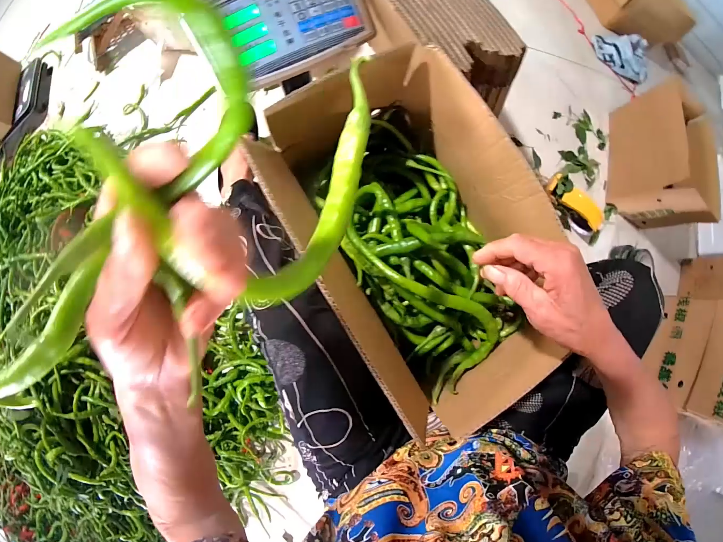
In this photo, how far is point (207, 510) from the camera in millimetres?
205

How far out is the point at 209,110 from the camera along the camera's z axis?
0.661 meters

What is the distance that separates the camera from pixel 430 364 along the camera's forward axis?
41.6 cm

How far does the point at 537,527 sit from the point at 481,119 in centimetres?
37.6

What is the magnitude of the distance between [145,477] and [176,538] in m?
0.077

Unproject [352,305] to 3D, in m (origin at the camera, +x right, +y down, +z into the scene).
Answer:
(-0.010, 0.036, 0.347)

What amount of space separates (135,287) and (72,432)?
0.650 metres

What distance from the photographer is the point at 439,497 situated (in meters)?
0.268

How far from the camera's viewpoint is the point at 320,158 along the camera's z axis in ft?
1.354

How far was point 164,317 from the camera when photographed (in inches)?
5.56

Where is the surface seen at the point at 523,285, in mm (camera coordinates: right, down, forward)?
(130, 11, 240)

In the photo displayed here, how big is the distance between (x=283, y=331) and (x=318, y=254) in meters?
0.173

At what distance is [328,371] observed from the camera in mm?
329

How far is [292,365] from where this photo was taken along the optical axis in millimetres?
314

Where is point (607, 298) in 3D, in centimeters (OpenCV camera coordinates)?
(28.6, 2.7, 30.2)

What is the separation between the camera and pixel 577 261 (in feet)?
0.701
